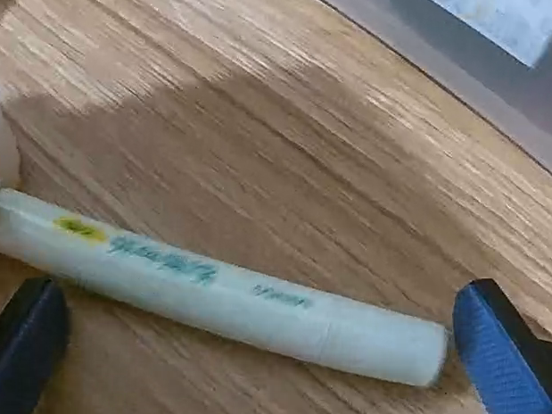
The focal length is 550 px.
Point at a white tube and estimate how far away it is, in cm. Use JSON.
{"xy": [229, 301], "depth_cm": 11.0}
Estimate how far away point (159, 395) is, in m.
0.11
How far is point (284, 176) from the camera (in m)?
0.14
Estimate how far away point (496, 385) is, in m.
0.09
